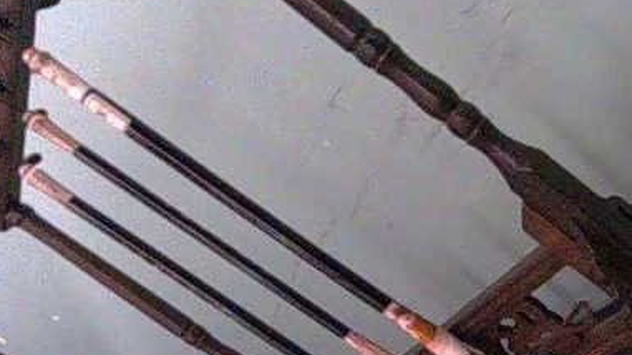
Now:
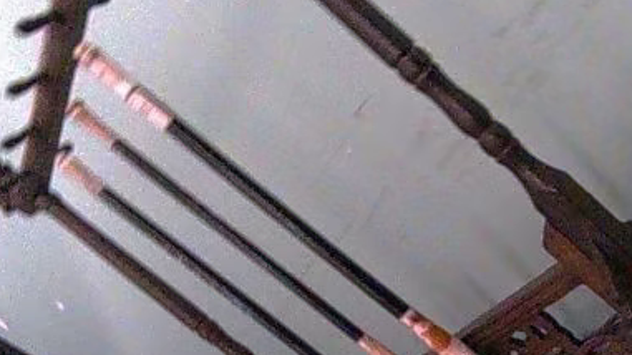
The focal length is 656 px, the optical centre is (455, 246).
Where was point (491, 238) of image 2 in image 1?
[479, 222]
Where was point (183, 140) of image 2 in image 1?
[143, 143]
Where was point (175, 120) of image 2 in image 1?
[132, 123]
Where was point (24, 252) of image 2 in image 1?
[14, 267]
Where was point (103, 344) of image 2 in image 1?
[102, 353]
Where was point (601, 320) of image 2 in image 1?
[592, 301]
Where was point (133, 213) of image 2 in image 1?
[104, 221]
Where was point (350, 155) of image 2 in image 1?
[329, 146]
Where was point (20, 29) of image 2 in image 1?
out of view
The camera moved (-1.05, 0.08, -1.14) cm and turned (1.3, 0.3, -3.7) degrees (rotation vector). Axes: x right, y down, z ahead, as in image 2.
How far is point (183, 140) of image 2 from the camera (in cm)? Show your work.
In image 1: (143, 143)
Lens distortion: small
Without the rotation = (143, 143) rotated by (-1.3, -0.3, 3.7) degrees = (147, 138)
Parallax in x = 147 − 183 = -36 px
Pixels from centre = 147 − 455 = -308 px
Depth = (focal length × move right − pixels from centre × move ahead) ÷ parallax = (656 × (-1.05) − (-308) × (-1.14)) ÷ (-36) = (-688.8 − 351.12) ÷ (-36) = -1039.92 ÷ (-36) = 28.9 cm
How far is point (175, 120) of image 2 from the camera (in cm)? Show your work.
In image 1: (132, 123)
Lens distortion: small
Without the rotation = (132, 123) rotated by (-1.3, -0.3, 3.7) degrees = (137, 117)
Parallax in x = 137 − 175 = -38 px
Pixels from centre = 137 − 455 = -318 px
Depth = (focal length × move right − pixels from centre × move ahead) ÷ parallax = (656 × (-1.05) − (-318) × (-1.14)) ÷ (-38) = (-688.8 − 362.52) ÷ (-38) = -1051.32 ÷ (-38) = 27.7 cm
